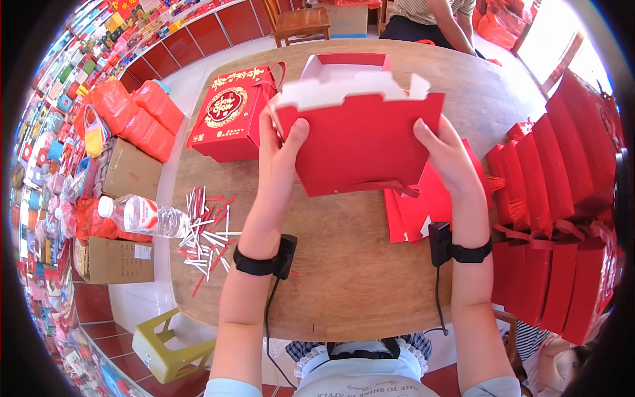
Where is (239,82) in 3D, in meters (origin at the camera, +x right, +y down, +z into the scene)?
(-0.158, -0.231, 0.326)

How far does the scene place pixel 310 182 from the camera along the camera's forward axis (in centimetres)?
29.1

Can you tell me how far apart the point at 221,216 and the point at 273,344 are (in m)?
0.920

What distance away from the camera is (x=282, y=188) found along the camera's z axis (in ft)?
0.708

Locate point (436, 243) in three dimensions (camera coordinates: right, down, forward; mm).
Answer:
(180, 65, 273)

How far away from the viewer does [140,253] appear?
1.049m

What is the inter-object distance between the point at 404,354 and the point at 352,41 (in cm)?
86.8

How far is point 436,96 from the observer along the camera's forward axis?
16.1cm

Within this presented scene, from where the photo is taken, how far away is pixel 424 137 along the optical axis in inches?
7.35

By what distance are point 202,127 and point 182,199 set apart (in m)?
0.196

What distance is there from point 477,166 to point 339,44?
0.514 meters

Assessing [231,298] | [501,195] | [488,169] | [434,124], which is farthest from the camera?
[488,169]

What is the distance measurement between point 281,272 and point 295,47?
630mm

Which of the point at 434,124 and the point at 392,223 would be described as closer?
the point at 434,124

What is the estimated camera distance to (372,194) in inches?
14.64

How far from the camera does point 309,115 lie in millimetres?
187

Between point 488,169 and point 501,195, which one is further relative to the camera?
point 488,169

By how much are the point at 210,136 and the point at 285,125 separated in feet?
0.636

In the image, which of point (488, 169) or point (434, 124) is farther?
point (488, 169)

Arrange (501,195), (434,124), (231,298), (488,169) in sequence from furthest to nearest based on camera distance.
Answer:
(488,169), (501,195), (231,298), (434,124)

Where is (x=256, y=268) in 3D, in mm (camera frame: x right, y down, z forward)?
(-83, 88, 250)

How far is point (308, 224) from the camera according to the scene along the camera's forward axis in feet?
1.202

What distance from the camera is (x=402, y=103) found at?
16.9cm
